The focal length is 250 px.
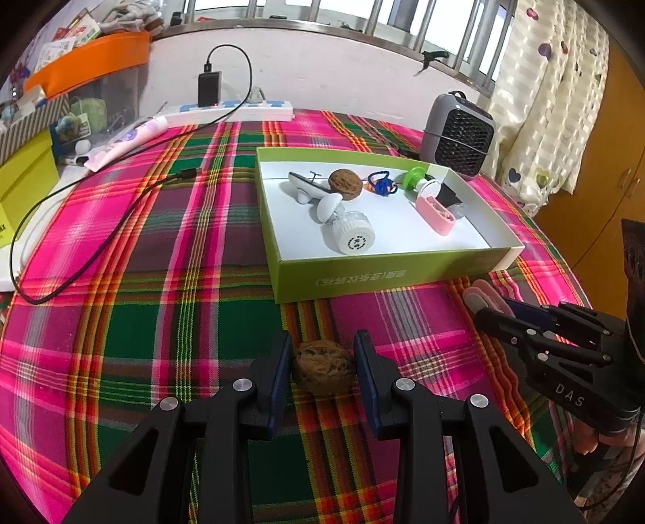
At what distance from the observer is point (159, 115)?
0.294 meters

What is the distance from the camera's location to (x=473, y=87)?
47.8cm

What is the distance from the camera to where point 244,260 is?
160 mm

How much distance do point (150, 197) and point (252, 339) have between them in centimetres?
17.7

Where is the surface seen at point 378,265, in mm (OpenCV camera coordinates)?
(32, -5, 137)

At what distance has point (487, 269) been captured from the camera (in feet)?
0.636

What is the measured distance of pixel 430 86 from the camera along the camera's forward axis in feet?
1.579

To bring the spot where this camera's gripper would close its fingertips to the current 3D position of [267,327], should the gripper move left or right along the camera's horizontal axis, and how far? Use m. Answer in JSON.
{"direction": "left", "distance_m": 0.031}

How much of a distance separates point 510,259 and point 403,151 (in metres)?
0.255

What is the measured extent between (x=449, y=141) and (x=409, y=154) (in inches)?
3.04

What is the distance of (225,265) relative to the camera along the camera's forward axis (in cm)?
15.5

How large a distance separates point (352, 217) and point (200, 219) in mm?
118

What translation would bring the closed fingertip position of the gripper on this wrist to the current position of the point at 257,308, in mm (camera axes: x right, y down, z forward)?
(-37, -15, 9)

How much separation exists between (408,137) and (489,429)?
55.1 cm

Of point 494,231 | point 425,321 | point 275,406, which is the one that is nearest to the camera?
point 275,406

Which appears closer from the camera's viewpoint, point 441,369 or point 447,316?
point 441,369

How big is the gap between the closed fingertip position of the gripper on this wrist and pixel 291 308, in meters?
0.026

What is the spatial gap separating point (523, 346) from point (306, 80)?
2.008 ft

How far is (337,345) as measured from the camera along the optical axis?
111mm

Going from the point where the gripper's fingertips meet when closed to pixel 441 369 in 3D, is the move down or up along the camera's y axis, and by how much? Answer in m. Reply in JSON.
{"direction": "down", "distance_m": 0.024}

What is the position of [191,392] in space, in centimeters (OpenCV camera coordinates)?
(-6.5, 5.9, 10.2)

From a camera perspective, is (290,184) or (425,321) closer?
(425,321)

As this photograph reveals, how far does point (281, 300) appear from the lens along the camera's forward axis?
0.462ft

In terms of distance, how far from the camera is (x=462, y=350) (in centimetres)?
14.4

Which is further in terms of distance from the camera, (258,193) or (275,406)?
(258,193)

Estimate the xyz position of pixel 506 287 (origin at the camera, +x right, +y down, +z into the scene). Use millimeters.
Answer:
(181, 14, 195)

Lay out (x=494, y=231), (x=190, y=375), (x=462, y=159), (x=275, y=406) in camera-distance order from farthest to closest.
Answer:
(x=462, y=159) → (x=494, y=231) → (x=190, y=375) → (x=275, y=406)
